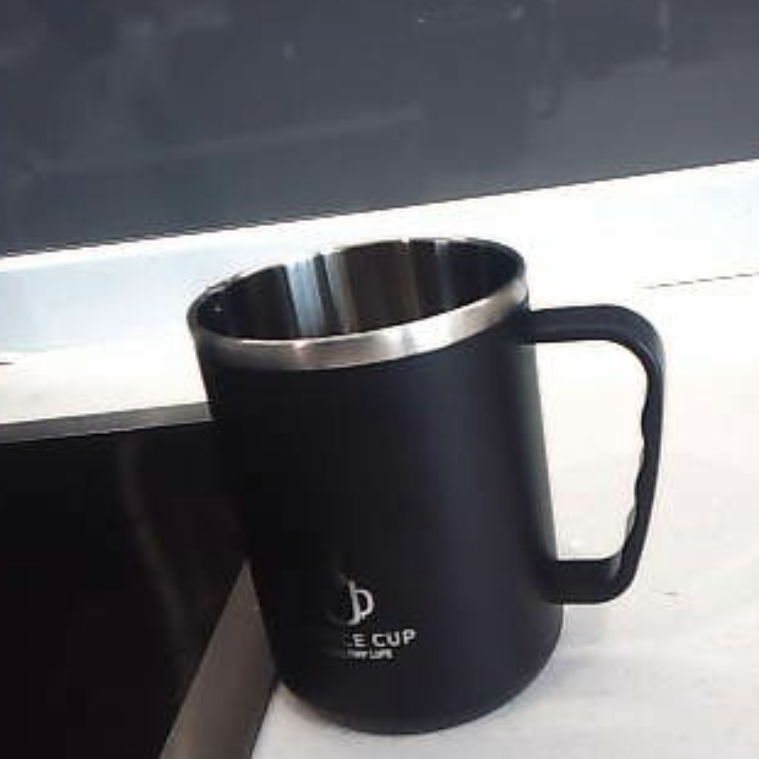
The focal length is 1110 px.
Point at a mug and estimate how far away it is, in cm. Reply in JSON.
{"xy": [388, 486], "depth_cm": 25.1}
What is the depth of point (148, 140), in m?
0.594
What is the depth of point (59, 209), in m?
0.611
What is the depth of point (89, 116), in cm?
58.9
